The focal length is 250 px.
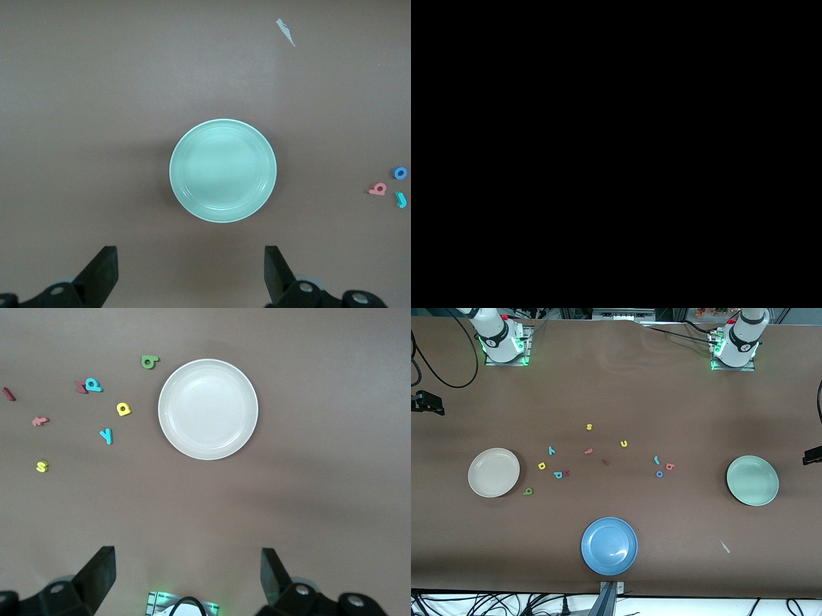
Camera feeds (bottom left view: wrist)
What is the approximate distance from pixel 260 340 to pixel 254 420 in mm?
151

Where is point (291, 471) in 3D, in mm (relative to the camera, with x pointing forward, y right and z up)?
(546, 185, -18)

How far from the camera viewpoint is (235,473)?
1.820 ft

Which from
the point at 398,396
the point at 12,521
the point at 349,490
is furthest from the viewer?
the point at 12,521

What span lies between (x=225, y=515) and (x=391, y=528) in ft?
1.27

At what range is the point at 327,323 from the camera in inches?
17.91

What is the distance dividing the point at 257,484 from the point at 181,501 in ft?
0.58

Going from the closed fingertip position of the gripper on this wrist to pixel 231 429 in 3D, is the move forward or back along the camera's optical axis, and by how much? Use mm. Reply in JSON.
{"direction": "forward", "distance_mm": 356}

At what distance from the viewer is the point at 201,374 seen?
1.596 ft

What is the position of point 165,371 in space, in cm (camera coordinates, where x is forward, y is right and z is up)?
(49.7, -8.4, 18.4)

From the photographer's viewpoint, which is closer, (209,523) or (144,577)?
(209,523)

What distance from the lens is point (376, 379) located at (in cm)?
47.9

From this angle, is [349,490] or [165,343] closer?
[165,343]

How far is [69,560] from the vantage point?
658 mm

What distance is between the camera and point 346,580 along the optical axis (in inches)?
24.65

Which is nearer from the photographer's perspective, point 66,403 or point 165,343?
point 165,343

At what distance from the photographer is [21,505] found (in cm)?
61.3

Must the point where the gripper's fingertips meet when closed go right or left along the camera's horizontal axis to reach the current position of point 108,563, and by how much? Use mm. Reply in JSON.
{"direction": "left", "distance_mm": 45}

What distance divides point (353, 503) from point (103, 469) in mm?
576

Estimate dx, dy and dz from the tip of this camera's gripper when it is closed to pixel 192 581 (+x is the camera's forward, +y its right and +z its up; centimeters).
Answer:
(49.2, -2.7, -25.5)

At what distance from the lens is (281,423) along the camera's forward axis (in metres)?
0.52

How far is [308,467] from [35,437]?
611 mm

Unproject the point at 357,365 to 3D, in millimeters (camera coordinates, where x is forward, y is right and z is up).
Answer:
(474, 289, 187)

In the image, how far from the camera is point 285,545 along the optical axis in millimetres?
604

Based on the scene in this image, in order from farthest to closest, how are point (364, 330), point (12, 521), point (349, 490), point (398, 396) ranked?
1. point (12, 521)
2. point (349, 490)
3. point (398, 396)
4. point (364, 330)

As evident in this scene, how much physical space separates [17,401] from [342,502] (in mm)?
753

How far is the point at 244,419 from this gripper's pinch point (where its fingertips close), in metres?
0.39
